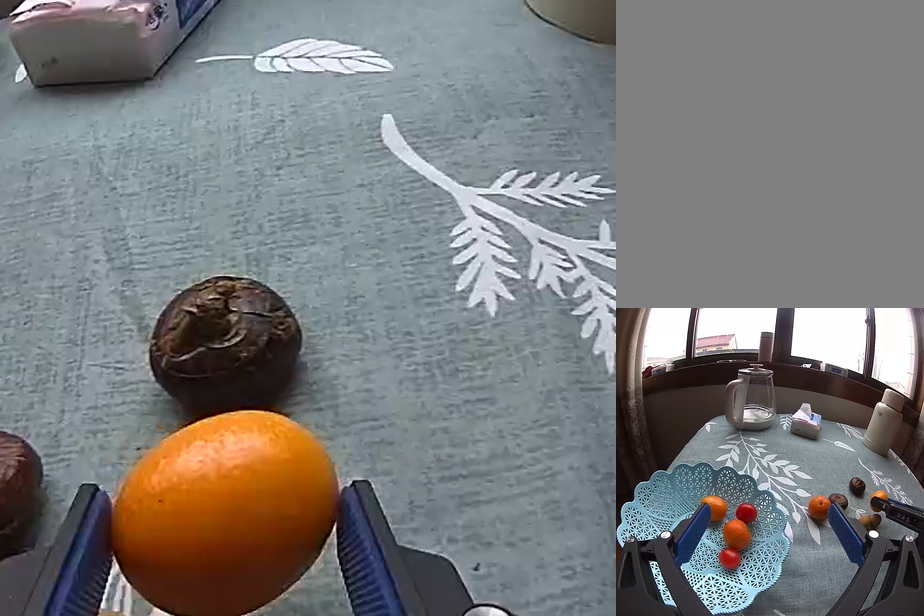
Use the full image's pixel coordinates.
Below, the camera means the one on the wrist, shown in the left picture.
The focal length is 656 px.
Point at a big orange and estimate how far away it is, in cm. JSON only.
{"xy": [226, 514], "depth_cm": 10.9}
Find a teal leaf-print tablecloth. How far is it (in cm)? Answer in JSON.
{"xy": [550, 482], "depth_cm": 14.8}
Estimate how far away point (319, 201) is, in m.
0.236
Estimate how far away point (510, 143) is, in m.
0.233
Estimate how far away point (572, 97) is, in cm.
24.6
